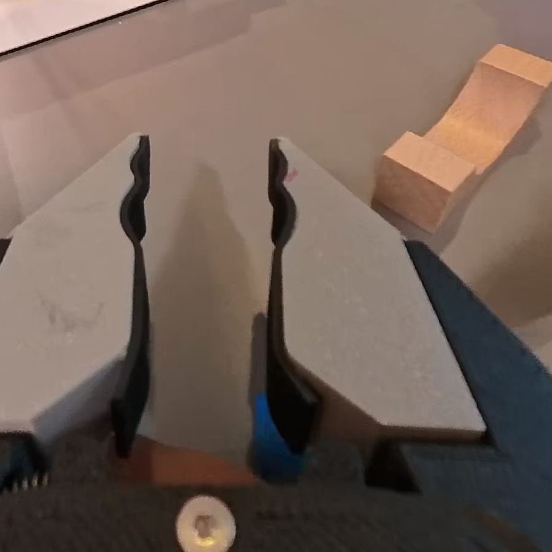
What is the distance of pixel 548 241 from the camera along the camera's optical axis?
0.690 ft

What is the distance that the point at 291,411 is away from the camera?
0.262ft

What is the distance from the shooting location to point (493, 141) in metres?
0.222

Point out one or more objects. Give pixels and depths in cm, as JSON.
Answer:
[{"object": "table", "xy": [323, 55], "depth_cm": 26.6}]

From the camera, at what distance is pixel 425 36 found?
0.894 feet

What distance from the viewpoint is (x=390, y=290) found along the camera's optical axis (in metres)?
0.088

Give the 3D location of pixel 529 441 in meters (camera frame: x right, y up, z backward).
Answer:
(0.030, -0.019, -0.071)

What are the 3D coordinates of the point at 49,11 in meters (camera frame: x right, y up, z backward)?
(-0.154, 0.180, -0.286)

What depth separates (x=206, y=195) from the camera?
0.720ft

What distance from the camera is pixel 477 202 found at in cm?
21.9

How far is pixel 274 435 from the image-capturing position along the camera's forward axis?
0.573 ft
